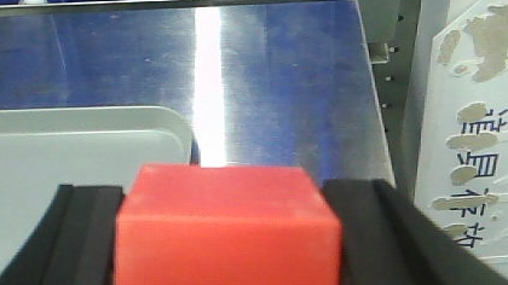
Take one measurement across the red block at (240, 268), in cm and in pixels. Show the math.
True size ~ 3.4 cm
Endpoints: (114, 268), (340, 268)
Size in pixels = 340 - 114 = 226 px
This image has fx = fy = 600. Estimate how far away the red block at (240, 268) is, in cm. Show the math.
Distance = focal length * true size / size in pixels = 600 * 3.4 / 226 = 9.0 cm
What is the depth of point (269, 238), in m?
0.089
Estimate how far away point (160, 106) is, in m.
0.426
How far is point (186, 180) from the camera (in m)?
0.103
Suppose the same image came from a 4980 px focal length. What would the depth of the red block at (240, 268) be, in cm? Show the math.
Distance = focal length * true size / size in pixels = 4980 * 3.4 / 226 = 74.9 cm
